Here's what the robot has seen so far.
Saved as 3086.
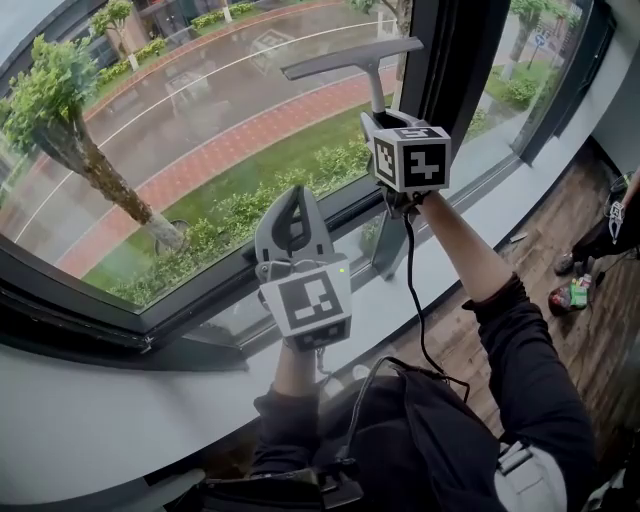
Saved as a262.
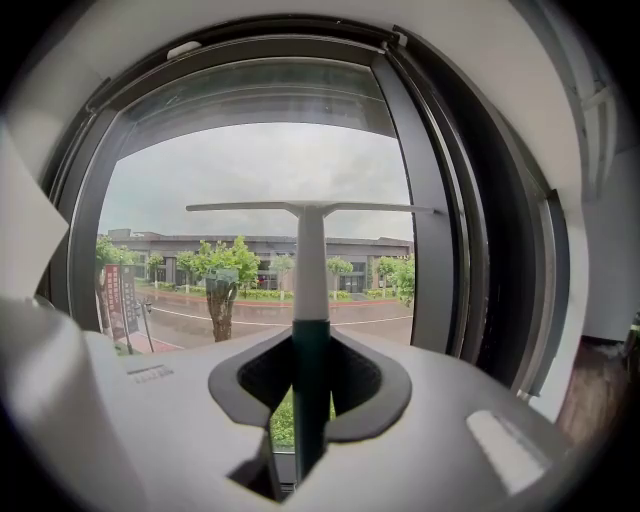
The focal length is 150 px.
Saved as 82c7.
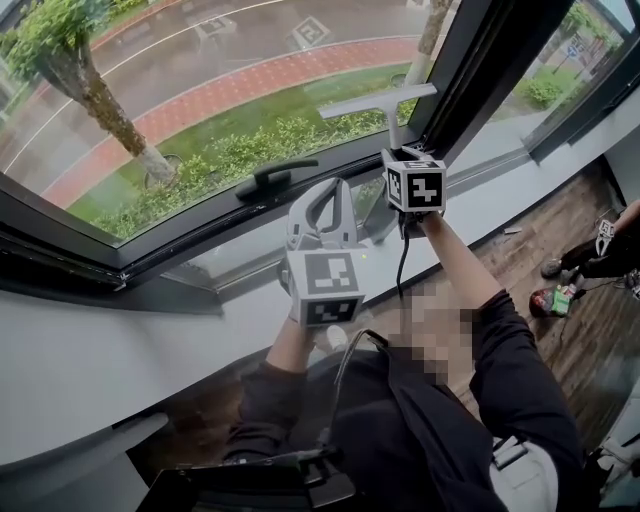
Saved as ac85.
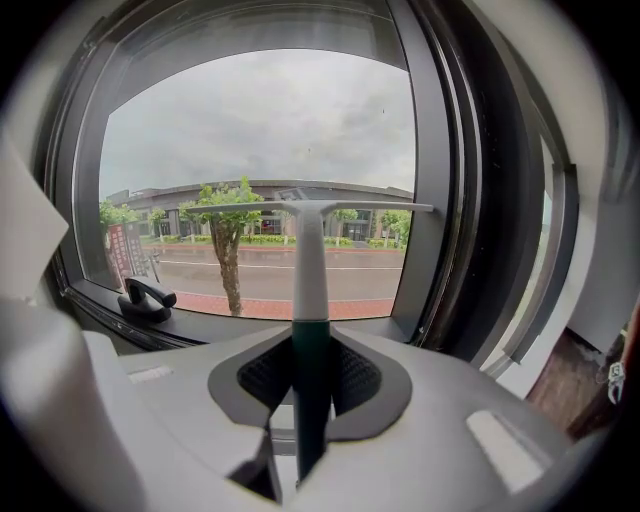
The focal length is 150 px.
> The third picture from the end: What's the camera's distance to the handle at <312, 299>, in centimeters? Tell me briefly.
Its depth is about 9.1 centimeters.
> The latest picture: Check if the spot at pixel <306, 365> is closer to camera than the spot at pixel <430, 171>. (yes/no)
Yes
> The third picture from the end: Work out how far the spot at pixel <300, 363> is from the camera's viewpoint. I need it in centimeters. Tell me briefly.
About 7.8 centimeters.
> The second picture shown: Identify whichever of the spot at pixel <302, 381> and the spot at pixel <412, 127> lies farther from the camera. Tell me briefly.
I think the spot at pixel <412, 127>.
